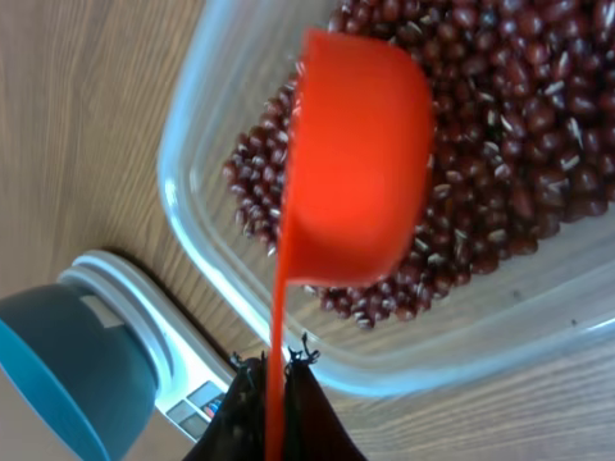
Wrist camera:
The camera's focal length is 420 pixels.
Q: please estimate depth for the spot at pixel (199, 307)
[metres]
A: The spot at pixel (199, 307) sits about 0.324m away.
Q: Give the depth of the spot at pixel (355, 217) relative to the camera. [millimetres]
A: 97mm from the camera.
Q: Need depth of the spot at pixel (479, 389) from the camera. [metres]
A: Approximately 0.213m.
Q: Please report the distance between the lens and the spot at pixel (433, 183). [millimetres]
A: Depth: 137mm.
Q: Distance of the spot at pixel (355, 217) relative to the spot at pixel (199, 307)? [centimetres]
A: roughly 25.6cm
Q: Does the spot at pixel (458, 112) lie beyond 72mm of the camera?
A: yep
